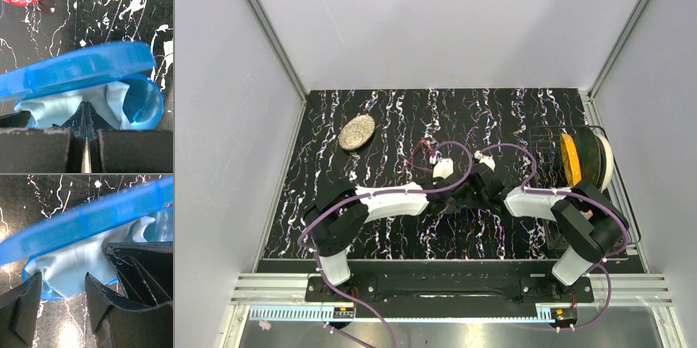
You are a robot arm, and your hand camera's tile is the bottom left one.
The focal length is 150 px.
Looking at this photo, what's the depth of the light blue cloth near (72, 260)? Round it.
16 cm.

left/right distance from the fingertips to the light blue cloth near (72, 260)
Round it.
Right: 1 cm.

